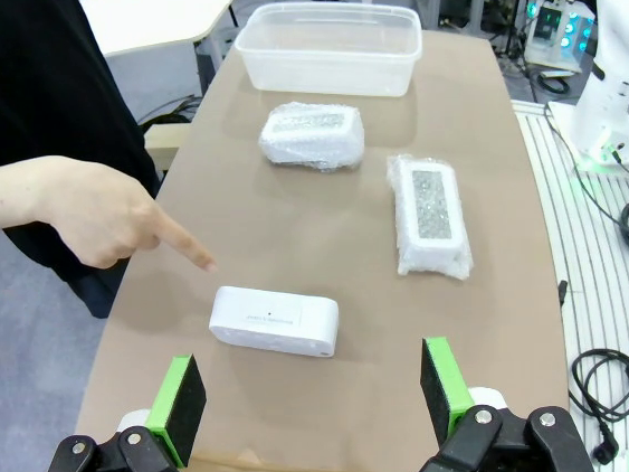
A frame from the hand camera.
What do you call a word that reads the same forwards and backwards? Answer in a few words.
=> A palindrome
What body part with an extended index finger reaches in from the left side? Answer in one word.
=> Hand
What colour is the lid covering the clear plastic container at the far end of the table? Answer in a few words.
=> It has no lid; it's open.
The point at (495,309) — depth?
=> 473 millimetres
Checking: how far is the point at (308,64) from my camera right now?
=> 654 millimetres
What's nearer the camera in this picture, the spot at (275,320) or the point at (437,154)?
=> The spot at (275,320)
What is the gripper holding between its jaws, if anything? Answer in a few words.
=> Nothing, it's empty
